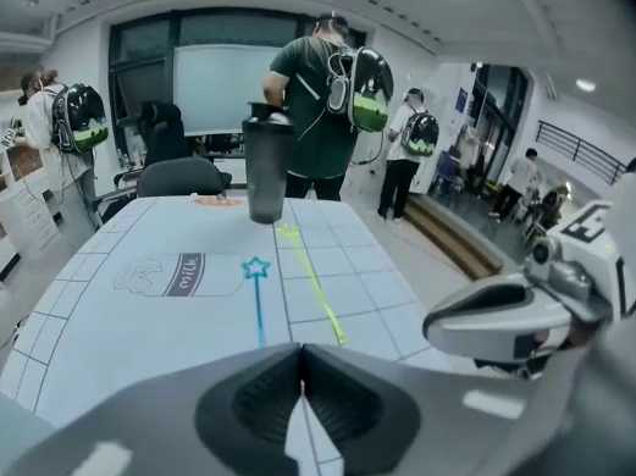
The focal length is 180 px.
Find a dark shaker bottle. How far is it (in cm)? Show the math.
Position in the image: (266, 169)
Endpoints: (245, 163), (288, 163)
Apparent size = 288 − 245 = 43 px
Real size ≈ 7.4 cm
Depth = focal length × real size / apparent size = 180 × 7.4 / 43 = 31.0 cm
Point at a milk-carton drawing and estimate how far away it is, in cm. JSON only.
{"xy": [177, 274], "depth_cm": 23.3}
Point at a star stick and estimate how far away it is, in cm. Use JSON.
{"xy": [258, 305], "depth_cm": 21.4}
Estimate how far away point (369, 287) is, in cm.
25.8
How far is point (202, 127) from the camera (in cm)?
215.2
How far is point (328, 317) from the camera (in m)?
0.212
